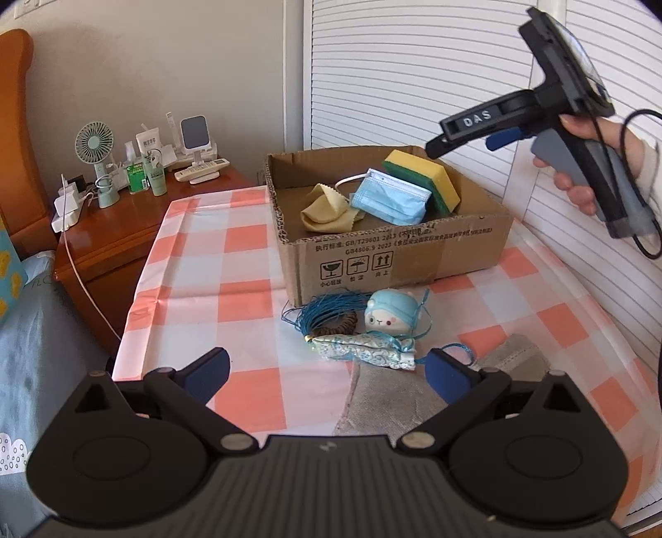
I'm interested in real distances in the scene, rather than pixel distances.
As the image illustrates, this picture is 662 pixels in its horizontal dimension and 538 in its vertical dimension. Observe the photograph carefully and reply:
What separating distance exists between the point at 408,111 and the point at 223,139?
591 mm

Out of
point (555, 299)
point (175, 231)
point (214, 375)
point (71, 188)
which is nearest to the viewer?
point (214, 375)

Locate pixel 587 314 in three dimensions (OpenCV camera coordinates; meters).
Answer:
(0.321, 0.045, 0.277)

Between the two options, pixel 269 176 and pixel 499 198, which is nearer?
pixel 269 176

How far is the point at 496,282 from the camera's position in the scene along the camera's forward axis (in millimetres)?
325

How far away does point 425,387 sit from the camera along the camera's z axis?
212mm

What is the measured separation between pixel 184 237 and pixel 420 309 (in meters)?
0.314

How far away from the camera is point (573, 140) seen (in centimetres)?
16.3

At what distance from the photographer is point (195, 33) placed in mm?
620

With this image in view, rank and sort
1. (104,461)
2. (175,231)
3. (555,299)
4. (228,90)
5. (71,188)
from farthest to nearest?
(228,90)
(71,188)
(175,231)
(555,299)
(104,461)

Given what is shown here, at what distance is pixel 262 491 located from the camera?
0.045 metres

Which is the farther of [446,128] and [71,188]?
[71,188]

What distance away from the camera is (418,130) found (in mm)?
631

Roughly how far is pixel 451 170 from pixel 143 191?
0.672m

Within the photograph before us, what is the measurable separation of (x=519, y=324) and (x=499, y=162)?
14.68 inches

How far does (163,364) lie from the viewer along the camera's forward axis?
238 millimetres

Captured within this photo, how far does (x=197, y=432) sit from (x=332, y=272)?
21.7cm

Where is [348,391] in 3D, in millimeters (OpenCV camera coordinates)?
(17, 89, 231)

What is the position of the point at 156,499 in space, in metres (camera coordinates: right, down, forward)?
(-0.030, 0.039, 0.038)

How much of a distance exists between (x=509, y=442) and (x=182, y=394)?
8.6 cm

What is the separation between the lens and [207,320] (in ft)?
0.922

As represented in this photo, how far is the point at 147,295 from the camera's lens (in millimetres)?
299

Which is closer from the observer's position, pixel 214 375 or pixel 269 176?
pixel 214 375
